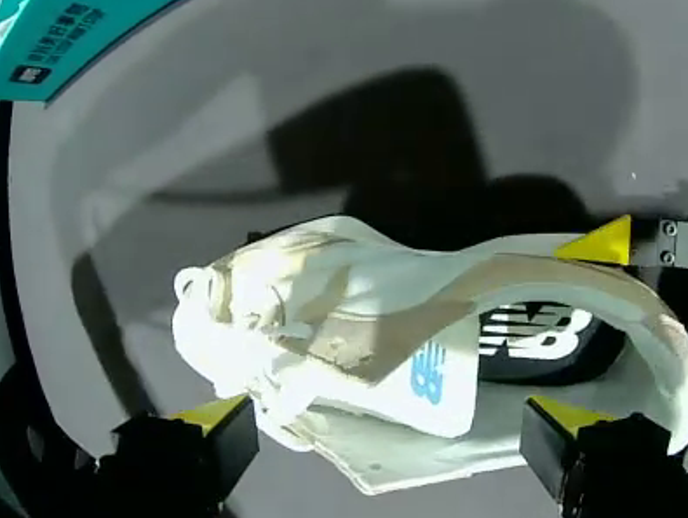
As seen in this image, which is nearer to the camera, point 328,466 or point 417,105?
point 417,105

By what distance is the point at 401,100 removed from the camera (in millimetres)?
201

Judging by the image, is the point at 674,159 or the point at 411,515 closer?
the point at 674,159

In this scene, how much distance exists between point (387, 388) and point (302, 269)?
0.070 metres

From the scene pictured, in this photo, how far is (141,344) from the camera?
34.5 centimetres

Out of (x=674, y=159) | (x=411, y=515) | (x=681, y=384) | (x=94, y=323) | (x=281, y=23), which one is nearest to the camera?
(x=681, y=384)

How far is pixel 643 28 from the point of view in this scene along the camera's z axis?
0.131 metres

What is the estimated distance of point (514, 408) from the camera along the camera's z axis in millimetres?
143

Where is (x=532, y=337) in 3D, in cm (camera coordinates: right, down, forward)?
(8.7, 3.7, 15.4)

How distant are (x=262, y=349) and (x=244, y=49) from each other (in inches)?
8.50

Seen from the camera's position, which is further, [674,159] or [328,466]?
[328,466]

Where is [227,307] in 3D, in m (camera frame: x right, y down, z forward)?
(-0.062, 0.025, 0.186)

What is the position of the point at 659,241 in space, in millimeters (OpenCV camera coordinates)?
(126, -8, 108)

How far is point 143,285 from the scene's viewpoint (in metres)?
0.324

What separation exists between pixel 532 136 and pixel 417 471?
0.574 feet

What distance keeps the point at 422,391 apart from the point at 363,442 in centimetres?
3.3

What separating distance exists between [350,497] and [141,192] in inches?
12.89

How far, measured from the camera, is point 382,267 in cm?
15.2

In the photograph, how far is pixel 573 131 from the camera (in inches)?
6.46

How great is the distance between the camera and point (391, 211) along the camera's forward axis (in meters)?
0.214

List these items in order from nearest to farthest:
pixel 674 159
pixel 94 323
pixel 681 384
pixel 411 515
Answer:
1. pixel 681 384
2. pixel 674 159
3. pixel 411 515
4. pixel 94 323

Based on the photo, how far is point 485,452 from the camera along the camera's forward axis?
12.3 cm

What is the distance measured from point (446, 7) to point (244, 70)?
148 mm
